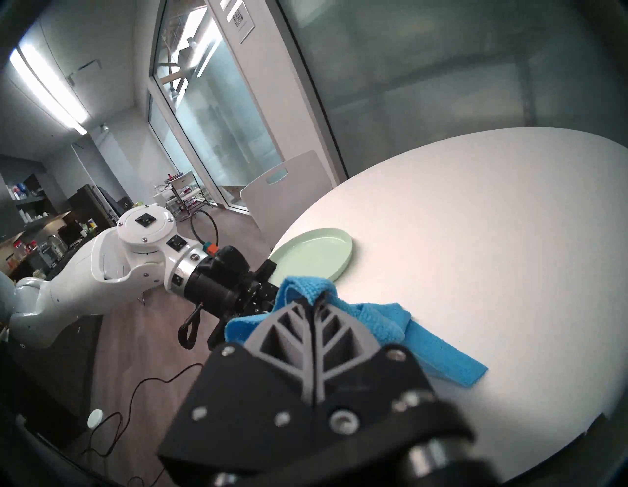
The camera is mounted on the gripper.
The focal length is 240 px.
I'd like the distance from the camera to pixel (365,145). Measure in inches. 47.4
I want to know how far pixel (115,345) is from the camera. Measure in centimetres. 193.4
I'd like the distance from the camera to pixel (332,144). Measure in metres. 1.327
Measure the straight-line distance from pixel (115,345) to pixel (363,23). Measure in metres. 2.985
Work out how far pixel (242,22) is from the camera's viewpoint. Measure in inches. 44.4
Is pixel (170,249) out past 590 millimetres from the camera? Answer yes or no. no
